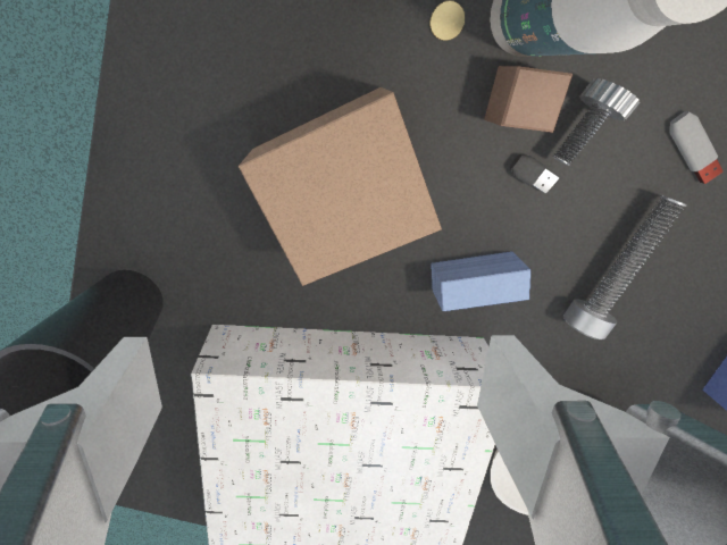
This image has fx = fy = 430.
Q1. Depth of the point at (420, 89) from the viewer?
A) 7 cm B) 26 cm C) 17 cm D) 11 cm
A1. B

Q2. I want to know how far the point at (641, 103) is from the camera.
A) 28 cm B) 42 cm C) 63 cm
A2. A

Q3. Could you estimate how far the plug near (533, 173) is from the camera?
A) 16 cm B) 28 cm
A3. B

Q4. Please report the distance between the lens and the block near (481, 281).
A) 19 cm B) 29 cm C) 13 cm D) 9 cm
A4. B

Q5. Which is closer: the coin near (446, 21), the point at (9, 187)?
A) the coin near (446, 21) B) the point at (9, 187)
A5. A

Q6. Estimate how far from the lens the cup near (73, 337) is.
A) 47 cm B) 31 cm C) 21 cm D) 14 cm
A6. C

